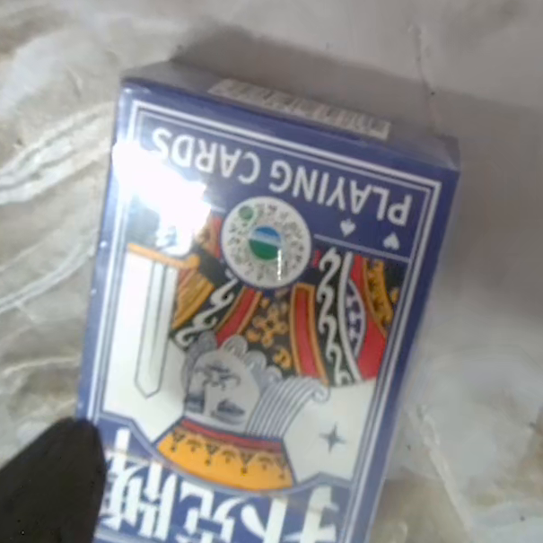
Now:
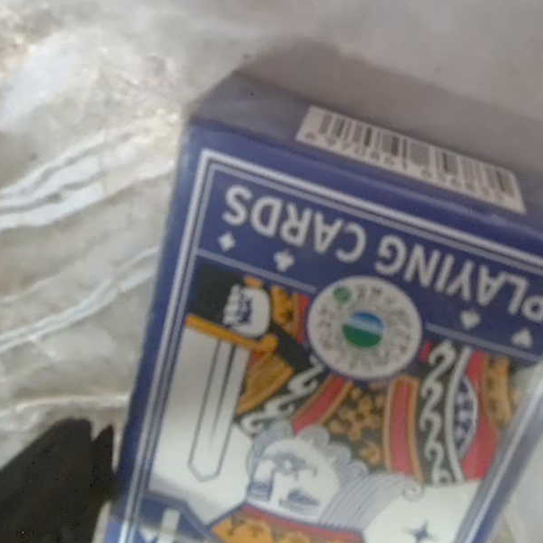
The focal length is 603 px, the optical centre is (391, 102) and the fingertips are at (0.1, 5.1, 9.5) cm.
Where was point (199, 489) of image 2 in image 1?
[144, 406]
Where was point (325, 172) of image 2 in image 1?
[226, 113]
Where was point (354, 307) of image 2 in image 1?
[256, 223]
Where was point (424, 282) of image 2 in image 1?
[308, 197]
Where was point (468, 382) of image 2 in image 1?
[353, 285]
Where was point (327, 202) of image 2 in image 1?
[228, 135]
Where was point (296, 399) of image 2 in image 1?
[217, 312]
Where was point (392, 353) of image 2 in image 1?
[290, 262]
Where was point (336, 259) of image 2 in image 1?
[238, 183]
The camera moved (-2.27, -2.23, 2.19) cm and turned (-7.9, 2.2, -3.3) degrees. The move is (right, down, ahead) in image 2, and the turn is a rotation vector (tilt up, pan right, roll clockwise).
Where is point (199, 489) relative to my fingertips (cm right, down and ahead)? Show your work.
In image 1: (144, 406)
Lens distortion: small
Corrected for the turn = (144, 406) rotated by (7.9, -2.2, 3.3) degrees = (117, 298)
Shift in y = 298 - 489 = -191 px
Pixels from centre = 298 - 102 = 196 px
Depth = (focal length * move down - pixels from centre * move ahead) / shift = (603 * (-2.23) - 196 * 2.19) / (-191) = (-1344.69 - 429.24) / (-191) = -1773.93 / (-191) = 9.3 cm
Right of the camera: about -3.0 cm
Down from the camera: about 5.5 cm
From the fingertips = (right, down, depth) - fingertips = (-3.0, 5.5, 9.3) - (0.1, 5.1, 9.5) = (-3.1, 0.4, -0.2) cm
Between the fingers? maybe
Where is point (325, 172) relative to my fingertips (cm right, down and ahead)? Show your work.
In image 1: (226, 113)
Lens distortion: small
Corrected for the turn = (226, 113) rotated by (7.9, -2.2, 3.3) degrees = (201, 19)
Shift in y = 19 - 172 = -153 px
Pixels from centre = 19 - 102 = -83 px
Depth = (focal length * move down - pixels from centre * move ahead) / shift = (603 * (-2.23) - (-83) * 2.19) / (-153) = (-1344.69 - (-181.77)) / (-153) = -1162.92 / (-153) = 7.6 cm
Right of the camera = (x - centre x) * depth / focal length = (325 - 391) * 7.6 / 603 = -0.8 cm
Down from the camera = (y - centre y) * depth / focal length = (172 - 102) * 7.6 / 603 = 0.9 cm
From the fingertips = (right, down, depth) - fingertips = (-0.8, 0.9, 7.6) - (0.1, 5.1, 9.5) = (-0.9, -4.2, -1.9) cm
Between the fingers? no
